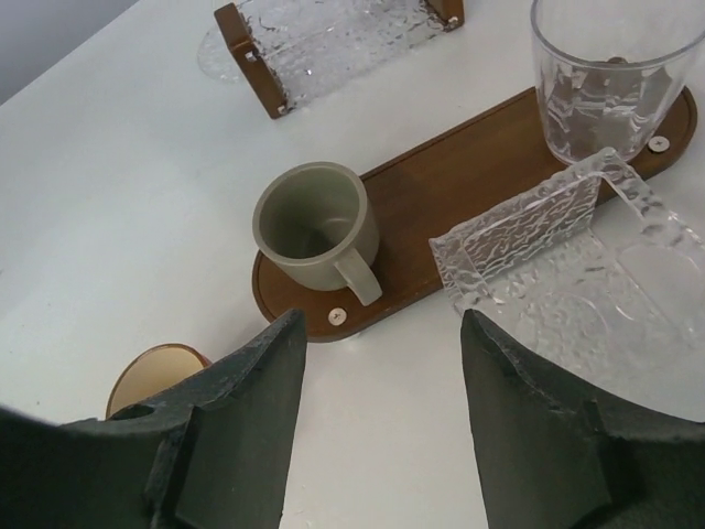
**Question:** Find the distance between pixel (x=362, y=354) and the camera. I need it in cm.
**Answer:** The camera is 29.9 centimeters from pixel (x=362, y=354).

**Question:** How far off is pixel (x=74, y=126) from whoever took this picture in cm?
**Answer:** Depth: 50.7 centimeters.

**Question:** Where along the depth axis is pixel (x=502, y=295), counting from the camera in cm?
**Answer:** I'd estimate 28.7 centimeters.

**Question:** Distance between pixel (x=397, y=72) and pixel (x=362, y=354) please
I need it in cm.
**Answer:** Somewhere around 24.8 centimeters.

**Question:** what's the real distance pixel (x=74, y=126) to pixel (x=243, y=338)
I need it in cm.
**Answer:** Straight line: 33.6 centimeters.

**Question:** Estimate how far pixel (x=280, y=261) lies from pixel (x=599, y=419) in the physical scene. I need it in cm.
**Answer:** They're about 20.2 centimeters apart.

